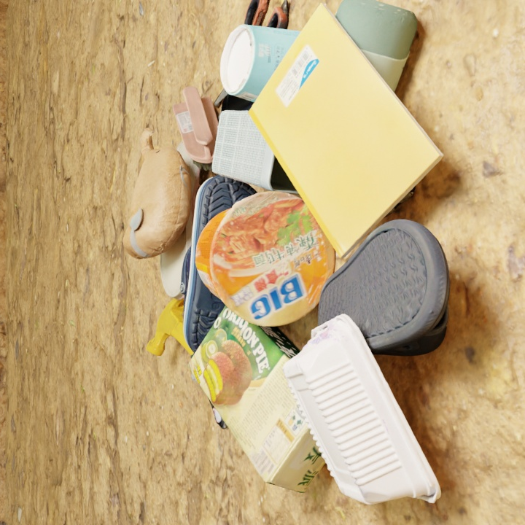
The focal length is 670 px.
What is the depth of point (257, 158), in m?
0.758
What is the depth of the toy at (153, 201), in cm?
102.4
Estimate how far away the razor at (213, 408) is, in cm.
91.8
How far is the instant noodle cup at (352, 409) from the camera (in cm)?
61.2
